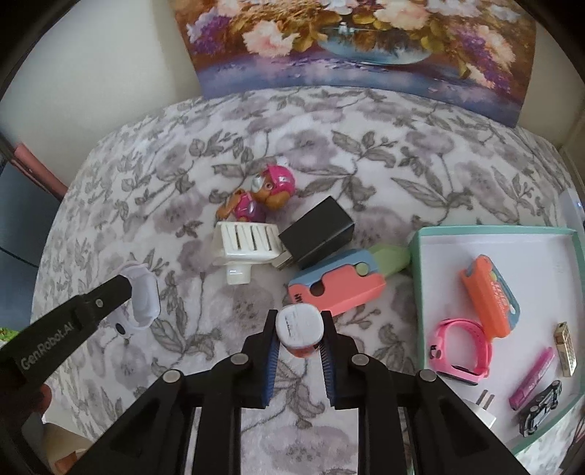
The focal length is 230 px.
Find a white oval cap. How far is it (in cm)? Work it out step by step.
Position in the image: (299, 322)
Endpoints: (276, 331), (322, 320)
Span in the image = sqrt((322 - 276)^2 + (331 - 320)^2) = 47 px
Physical span: about 2.1 cm
Distance from the camera = focal length * physical span / span in the image = 230 * 2.1 / 47 = 10.3 cm
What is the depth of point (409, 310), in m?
0.166
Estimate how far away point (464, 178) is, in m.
0.194
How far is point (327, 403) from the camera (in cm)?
15.1
